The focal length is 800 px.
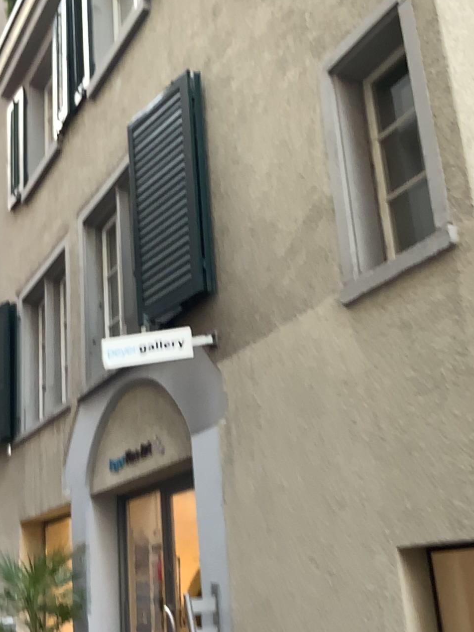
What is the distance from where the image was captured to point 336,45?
158 inches

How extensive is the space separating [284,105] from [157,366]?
172cm

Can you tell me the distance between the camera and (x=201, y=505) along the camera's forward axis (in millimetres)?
4787

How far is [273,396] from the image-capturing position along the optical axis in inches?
168

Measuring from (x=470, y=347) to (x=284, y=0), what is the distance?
245cm

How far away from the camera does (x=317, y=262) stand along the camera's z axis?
4.05m

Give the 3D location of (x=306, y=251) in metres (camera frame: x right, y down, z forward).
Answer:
(0.36, -0.33, 4.14)

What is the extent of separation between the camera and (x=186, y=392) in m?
4.90

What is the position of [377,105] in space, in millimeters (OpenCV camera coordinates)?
(733, -1099, 4259)

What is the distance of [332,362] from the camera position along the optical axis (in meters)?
3.85

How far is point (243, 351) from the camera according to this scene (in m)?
4.59

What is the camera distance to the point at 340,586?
3612 mm

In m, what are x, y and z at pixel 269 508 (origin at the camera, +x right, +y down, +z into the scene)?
(0.17, 1.01, 4.20)

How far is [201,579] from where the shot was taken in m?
4.71

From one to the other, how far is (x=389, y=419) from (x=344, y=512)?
51 centimetres
